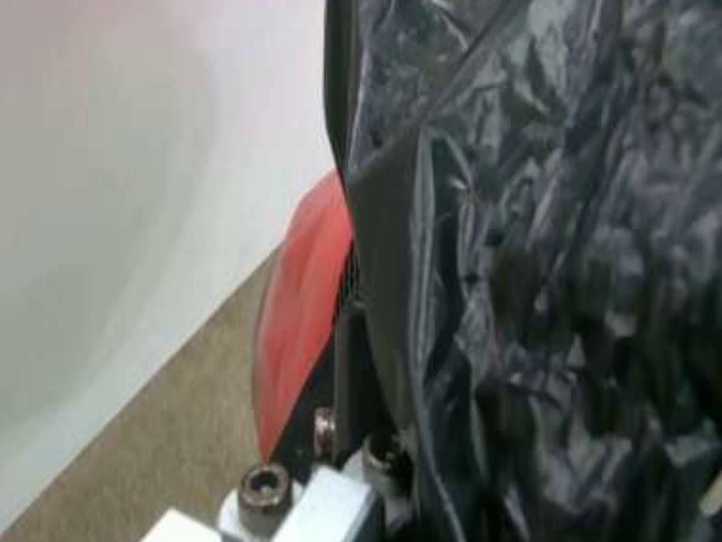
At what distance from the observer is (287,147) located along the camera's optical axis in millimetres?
544

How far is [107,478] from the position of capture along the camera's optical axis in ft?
1.667

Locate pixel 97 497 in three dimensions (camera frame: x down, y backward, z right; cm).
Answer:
(14.0, -49.6, -21.6)

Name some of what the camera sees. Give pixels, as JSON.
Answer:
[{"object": "black liner", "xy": [638, 262]}]

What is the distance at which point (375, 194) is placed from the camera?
0.299ft

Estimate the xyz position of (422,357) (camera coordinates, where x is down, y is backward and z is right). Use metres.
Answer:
(0.008, -0.078, 0.008)

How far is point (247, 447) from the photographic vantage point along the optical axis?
22.68 inches

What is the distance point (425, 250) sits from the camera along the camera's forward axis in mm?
81

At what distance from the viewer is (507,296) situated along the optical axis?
7.6 cm

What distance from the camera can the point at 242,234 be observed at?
0.553m

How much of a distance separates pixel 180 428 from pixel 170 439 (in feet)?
0.046

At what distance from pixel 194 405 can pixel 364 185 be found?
20.39 inches

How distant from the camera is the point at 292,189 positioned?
0.590m
